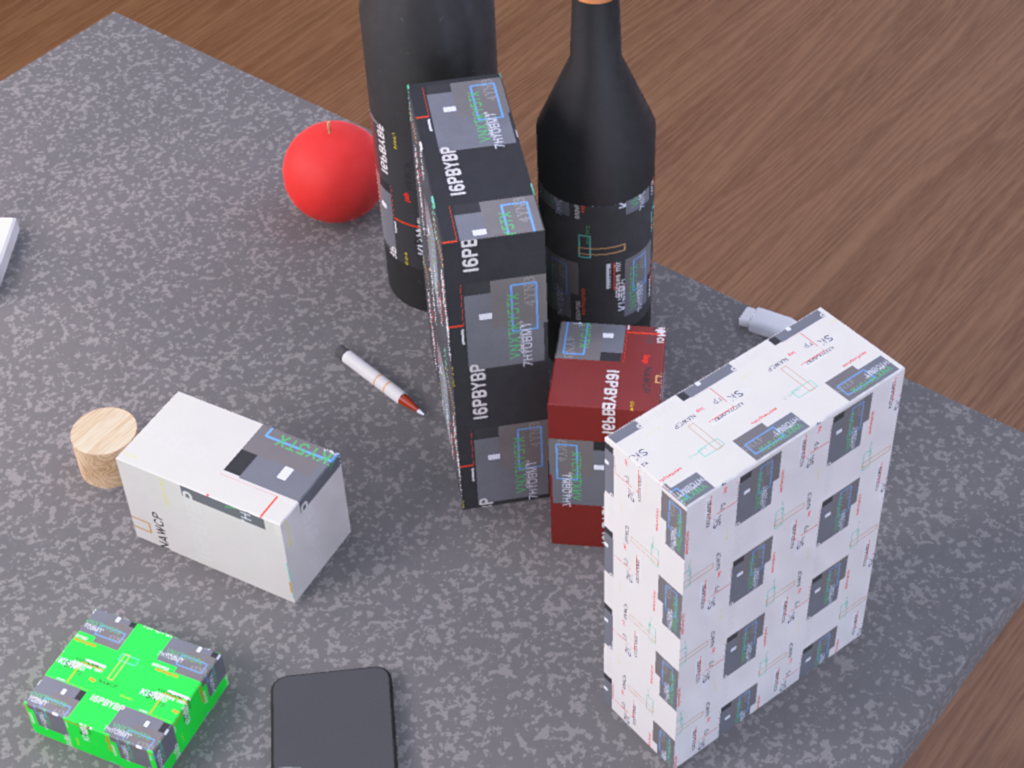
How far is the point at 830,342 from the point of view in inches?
36.39

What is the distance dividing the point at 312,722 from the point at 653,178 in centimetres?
40.5

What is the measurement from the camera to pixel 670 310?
1.277m

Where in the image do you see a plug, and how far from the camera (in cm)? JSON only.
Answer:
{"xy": [764, 321], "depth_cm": 124.7}

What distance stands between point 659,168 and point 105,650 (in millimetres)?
1718

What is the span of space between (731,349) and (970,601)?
0.850 ft

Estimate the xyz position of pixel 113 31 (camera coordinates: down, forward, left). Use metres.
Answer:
(-0.309, 1.560, 0.349)

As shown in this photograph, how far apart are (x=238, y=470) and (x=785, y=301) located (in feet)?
4.738

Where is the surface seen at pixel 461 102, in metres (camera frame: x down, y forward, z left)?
(-0.171, 1.084, 0.031)

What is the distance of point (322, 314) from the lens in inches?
50.65

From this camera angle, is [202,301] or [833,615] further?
[202,301]

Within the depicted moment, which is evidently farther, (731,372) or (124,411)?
(124,411)

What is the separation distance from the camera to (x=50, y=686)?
1.022m

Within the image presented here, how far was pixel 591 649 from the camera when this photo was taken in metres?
1.065

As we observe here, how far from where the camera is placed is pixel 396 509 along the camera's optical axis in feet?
3.773

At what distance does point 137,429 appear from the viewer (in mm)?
1169

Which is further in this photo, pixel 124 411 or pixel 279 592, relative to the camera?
pixel 124 411

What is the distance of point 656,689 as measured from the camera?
971 millimetres
